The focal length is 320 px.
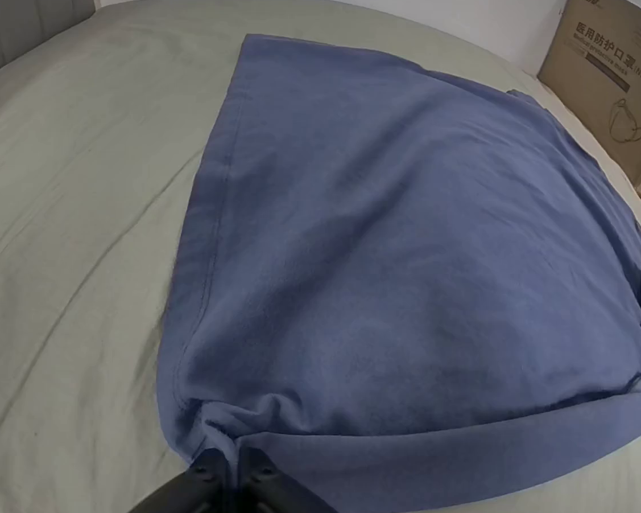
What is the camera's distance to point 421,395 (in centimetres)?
13.6

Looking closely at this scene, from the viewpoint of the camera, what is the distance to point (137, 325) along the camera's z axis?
0.12 m

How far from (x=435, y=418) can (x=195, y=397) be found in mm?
108

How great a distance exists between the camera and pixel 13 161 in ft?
0.59

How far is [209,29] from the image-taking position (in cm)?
42.5

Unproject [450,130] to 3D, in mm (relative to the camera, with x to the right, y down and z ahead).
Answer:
(141, -134, 319)

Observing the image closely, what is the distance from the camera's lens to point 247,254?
0.525 ft

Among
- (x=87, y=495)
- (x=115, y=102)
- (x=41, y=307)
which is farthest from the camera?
(x=115, y=102)

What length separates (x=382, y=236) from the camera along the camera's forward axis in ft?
0.63

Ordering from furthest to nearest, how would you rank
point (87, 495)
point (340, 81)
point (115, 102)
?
point (340, 81), point (115, 102), point (87, 495)

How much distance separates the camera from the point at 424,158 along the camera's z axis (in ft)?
0.87

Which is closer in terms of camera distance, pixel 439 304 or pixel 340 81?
pixel 439 304

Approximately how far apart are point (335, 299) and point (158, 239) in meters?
0.10

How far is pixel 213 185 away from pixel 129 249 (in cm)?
6.6

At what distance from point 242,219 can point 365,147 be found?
0.424 ft

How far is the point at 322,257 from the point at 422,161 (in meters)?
0.15

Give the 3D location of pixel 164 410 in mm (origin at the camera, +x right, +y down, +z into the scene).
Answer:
(-59, 59, 104)

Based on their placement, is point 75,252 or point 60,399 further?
point 75,252

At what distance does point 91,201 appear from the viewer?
0.541ft

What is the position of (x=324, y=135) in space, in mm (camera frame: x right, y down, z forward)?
(7, -96, 251)

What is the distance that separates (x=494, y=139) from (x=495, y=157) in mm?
50

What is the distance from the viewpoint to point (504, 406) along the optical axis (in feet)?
0.47

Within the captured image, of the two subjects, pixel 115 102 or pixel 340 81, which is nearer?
pixel 115 102
